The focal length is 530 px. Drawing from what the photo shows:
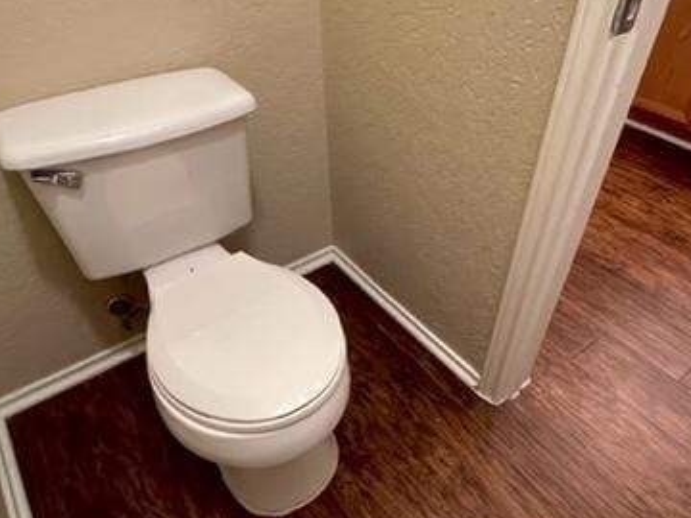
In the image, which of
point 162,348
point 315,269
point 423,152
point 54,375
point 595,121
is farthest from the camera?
point 315,269

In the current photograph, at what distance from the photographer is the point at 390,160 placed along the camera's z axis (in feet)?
4.11

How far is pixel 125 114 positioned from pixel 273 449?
0.65 metres

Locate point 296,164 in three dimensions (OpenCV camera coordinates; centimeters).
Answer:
(-13, -25, 145)

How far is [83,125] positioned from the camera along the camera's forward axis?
3.13 ft

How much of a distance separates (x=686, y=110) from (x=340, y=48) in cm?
157

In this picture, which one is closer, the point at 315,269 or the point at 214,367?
the point at 214,367

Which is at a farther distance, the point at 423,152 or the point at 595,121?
the point at 423,152

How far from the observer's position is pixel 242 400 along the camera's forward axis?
2.82 feet

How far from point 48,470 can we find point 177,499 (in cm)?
32

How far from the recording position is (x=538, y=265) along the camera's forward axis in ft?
3.21

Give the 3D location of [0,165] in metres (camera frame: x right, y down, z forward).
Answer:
(-0.61, -0.16, 0.98)

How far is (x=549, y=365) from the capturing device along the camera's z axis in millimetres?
1386

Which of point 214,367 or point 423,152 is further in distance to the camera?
point 423,152

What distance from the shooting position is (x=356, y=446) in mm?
1220

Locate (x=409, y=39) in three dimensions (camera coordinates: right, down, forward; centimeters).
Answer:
(13, -42, 103)

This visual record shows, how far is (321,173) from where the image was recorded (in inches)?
59.8

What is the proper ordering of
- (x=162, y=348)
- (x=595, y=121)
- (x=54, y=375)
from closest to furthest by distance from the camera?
(x=595, y=121)
(x=162, y=348)
(x=54, y=375)

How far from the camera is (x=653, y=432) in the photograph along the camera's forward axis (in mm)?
1221

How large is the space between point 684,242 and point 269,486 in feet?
5.14

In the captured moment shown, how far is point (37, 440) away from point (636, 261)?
180cm

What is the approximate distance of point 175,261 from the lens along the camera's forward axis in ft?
3.78

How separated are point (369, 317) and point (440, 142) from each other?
2.06ft
